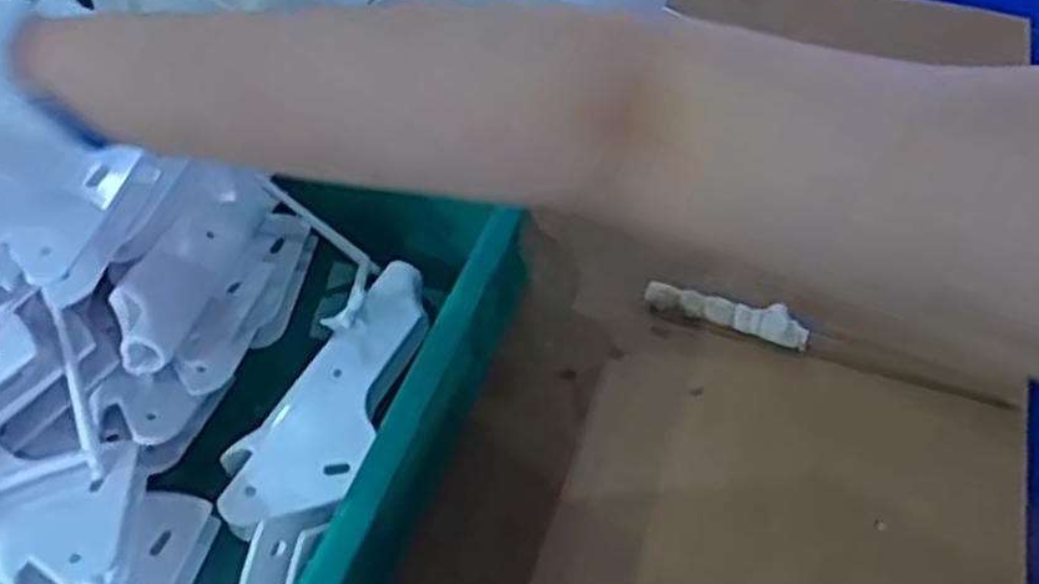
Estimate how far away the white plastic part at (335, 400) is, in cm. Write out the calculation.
Endpoints: (421, 280), (224, 521)
True span ≈ 14.6 cm
Apparent span = √((421 - 224)² + (521 - 280)²) = 311 px
Focal length ≈ 960 px
Distance from the camera = focal length × true span / apparent span = 960 × 14.6 / 311 = 45.1 cm
